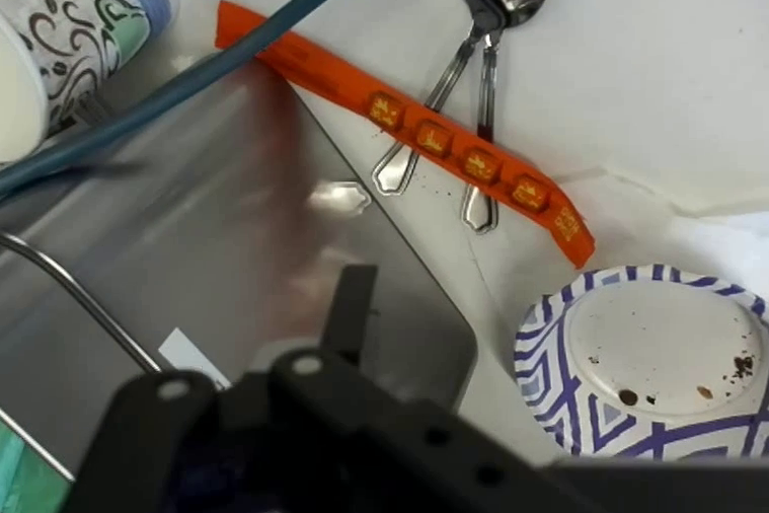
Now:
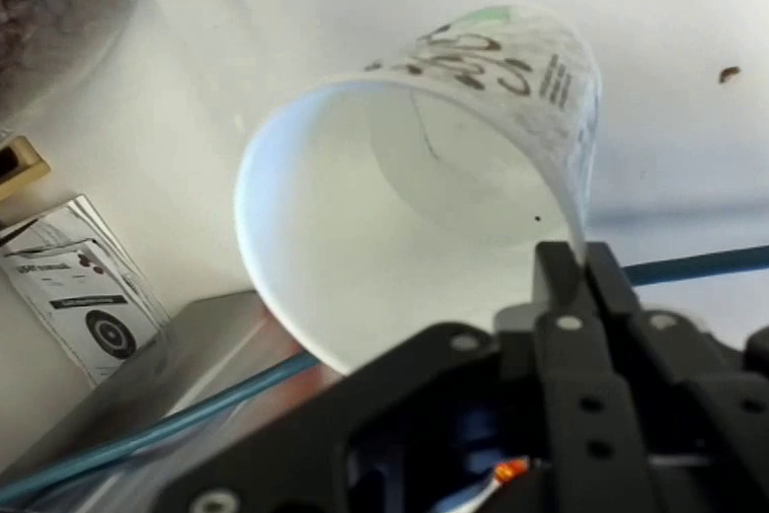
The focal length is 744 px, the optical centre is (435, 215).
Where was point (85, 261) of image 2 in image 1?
hidden
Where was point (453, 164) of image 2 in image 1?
out of view
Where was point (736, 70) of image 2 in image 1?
out of view
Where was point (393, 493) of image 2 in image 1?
on the gripper
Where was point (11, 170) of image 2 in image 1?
out of view
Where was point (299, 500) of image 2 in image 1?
on the gripper
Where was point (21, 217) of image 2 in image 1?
out of view
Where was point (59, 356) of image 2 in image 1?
hidden
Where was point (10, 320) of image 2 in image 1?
out of view
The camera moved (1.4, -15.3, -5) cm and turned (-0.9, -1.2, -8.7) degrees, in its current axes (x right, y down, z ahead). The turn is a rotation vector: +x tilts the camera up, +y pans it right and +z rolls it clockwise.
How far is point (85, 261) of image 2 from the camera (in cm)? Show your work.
Same point in image 1: hidden, so can't triangulate
Depth by eye ≈ 47.3 cm
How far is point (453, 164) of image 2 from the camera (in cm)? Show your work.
Same point in image 1: out of view, so can't triangulate
Depth by eye ≈ 24.0 cm
